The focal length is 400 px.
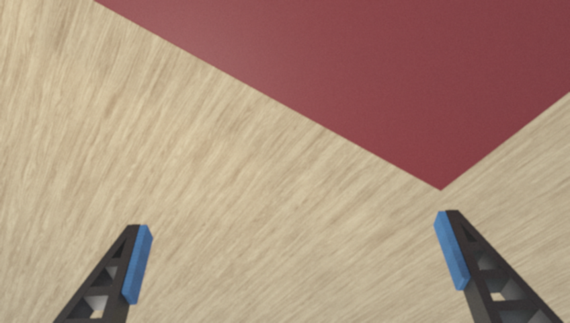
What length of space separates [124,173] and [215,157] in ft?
1.222

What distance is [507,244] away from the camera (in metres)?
1.884

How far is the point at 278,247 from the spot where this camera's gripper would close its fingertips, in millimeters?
1809

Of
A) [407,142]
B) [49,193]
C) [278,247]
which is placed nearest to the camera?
[407,142]

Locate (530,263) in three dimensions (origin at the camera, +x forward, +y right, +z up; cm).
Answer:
(198.7, 121.0, -50.2)

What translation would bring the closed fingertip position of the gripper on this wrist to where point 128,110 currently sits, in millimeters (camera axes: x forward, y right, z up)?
(1247, -531, 192)

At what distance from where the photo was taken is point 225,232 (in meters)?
1.805

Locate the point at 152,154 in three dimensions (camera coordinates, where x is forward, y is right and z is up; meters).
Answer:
(1.497, -0.493, 0.026)

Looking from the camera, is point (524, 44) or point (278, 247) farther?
point (278, 247)

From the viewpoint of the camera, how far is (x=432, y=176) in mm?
459

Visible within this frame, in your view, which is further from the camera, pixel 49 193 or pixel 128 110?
pixel 49 193

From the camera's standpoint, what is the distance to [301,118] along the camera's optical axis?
1393 mm

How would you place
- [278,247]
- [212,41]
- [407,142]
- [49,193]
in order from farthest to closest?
[278,247]
[49,193]
[407,142]
[212,41]

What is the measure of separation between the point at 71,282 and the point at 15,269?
0.263 m

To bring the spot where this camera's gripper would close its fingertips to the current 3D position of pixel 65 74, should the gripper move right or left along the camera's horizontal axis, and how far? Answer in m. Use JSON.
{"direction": "left", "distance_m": 0.695}

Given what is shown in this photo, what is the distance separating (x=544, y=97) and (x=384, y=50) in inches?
6.71

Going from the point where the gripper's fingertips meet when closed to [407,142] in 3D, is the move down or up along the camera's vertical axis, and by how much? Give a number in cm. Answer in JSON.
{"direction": "up", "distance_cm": 3.8}

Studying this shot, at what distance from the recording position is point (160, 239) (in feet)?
6.026

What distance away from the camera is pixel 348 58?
1.183 ft

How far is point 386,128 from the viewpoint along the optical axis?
413mm

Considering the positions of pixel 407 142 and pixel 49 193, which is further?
pixel 49 193

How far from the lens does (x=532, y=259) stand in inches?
77.35

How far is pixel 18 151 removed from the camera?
1.482 meters

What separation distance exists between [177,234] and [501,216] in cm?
142.3

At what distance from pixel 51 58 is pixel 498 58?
1281 mm

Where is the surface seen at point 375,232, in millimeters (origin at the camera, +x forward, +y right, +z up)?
(1815, 407, -319)

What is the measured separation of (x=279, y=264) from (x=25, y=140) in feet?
3.916
